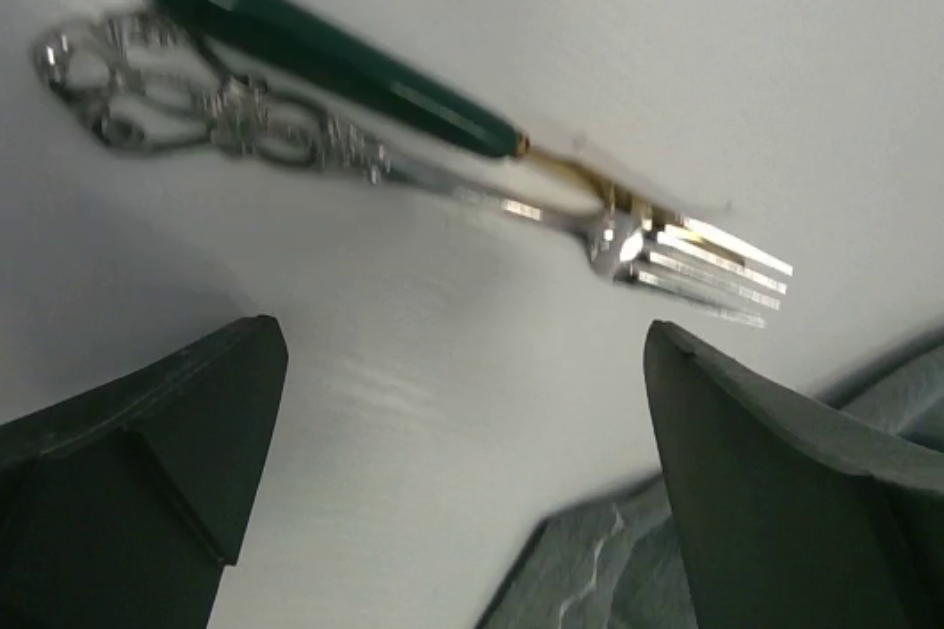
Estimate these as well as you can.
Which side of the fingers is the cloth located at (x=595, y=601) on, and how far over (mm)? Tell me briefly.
43 mm to the right, approximately.
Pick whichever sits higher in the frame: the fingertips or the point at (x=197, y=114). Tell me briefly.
In the frame, the point at (x=197, y=114) appears higher than the fingertips.
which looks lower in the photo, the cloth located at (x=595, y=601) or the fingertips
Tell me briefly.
The cloth located at (x=595, y=601) is lower in the photo.
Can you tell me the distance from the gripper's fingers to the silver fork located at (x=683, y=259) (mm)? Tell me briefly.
108 mm from the fingertips.
